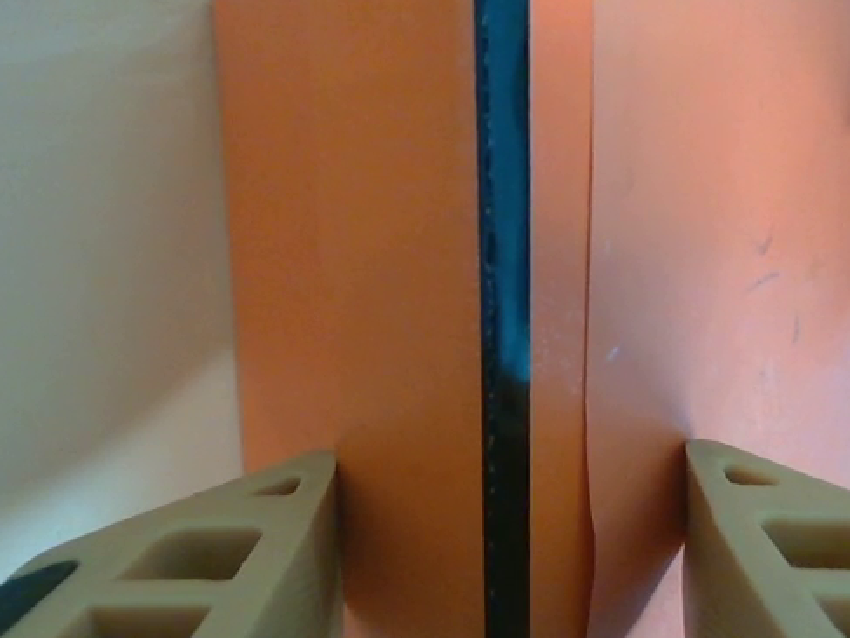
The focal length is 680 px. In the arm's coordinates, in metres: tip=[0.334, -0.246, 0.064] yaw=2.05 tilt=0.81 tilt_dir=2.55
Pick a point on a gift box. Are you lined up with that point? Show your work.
Gift box: pixel (502, 339)
Where the gripper would land if lowered straight down: (507, 478)
Gap right in the image: about -0.019 m
Gap up in the image: about 0.027 m
Image right, in the arm's axes = (cos(yaw), sin(yaw)) = (cos(2.05), sin(2.05)) = (-0.461, 0.887)
Image up, in the arm's axes = (-sin(yaw), cos(yaw)) = (-0.887, -0.461)
Move = gap right * image right + gap up * image up = -0.019 * (-0.461, 0.887) + 0.027 * (-0.887, -0.461) = (-0.015, -0.029) m
New position = tip + move = (0.334, -0.246) + (-0.015, -0.029) = (0.319, -0.275) m
Distance to move = sqrt((-0.015)^2 + (-0.029)^2) = 0.033 m
Lined up (within 0.02 m)? 0.033 >= 0.02, so no
